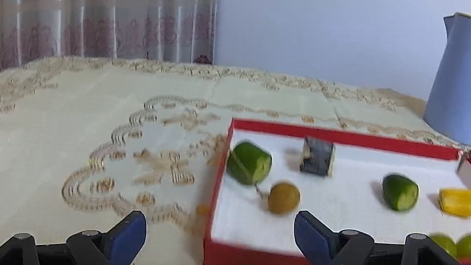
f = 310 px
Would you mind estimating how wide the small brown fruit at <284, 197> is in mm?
About 28 millimetres across.
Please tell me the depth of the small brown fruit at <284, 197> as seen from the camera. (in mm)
It's roughly 246 millimetres from the lens.
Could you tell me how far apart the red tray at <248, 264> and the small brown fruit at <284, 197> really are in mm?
approx 81 millimetres
